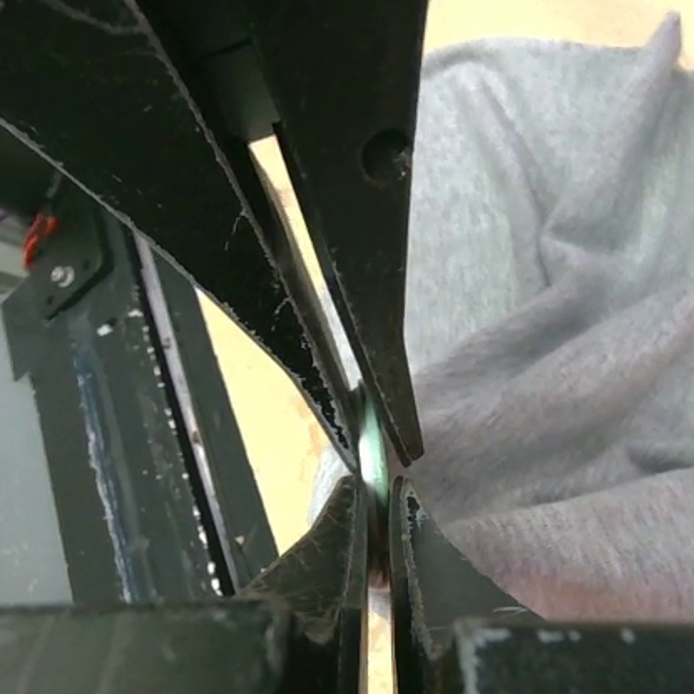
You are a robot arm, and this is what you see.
- sideways move needed to align with the clothing in mm?
- Right 98 mm
- How far ahead of the fingertips, along the approach axis, is the clothing in mm?
- 105 mm
